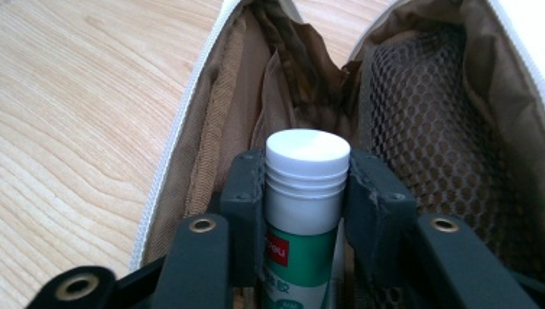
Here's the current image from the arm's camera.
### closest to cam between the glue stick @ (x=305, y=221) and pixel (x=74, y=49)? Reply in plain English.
The glue stick @ (x=305, y=221), I think.

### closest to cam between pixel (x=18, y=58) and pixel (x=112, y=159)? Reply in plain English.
Pixel (x=112, y=159), I think.

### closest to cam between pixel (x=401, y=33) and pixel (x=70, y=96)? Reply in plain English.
Pixel (x=401, y=33), I think.

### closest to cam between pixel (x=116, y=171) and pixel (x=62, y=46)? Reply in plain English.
Pixel (x=116, y=171), I think.

